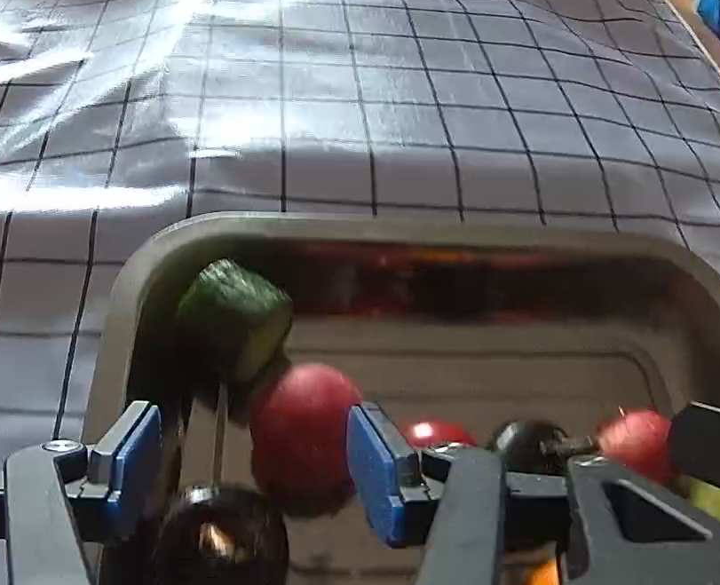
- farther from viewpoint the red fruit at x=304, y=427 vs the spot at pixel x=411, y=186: spot at pixel x=411, y=186
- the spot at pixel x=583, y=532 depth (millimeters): 79
